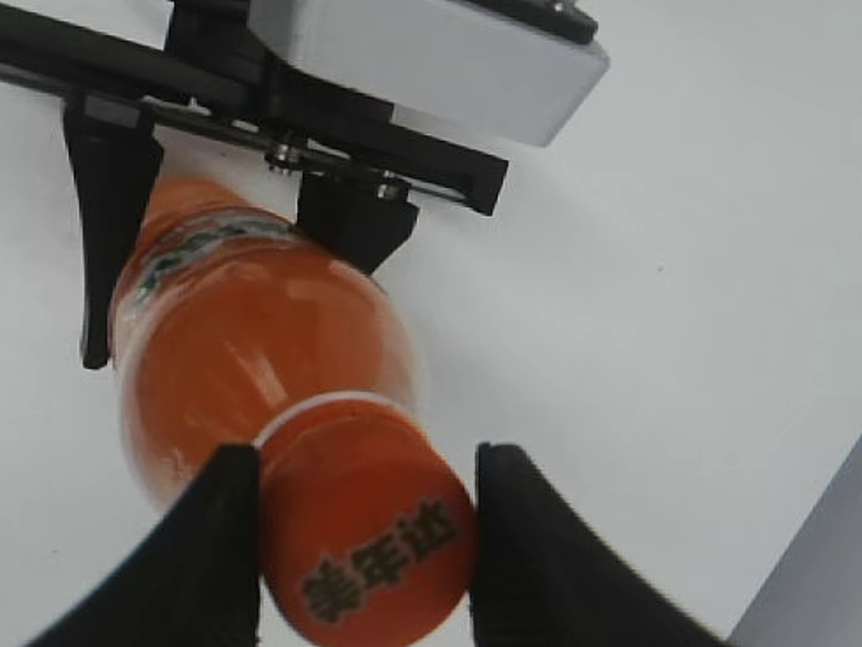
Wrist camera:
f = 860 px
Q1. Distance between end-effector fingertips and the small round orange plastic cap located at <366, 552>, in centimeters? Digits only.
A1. 1.2

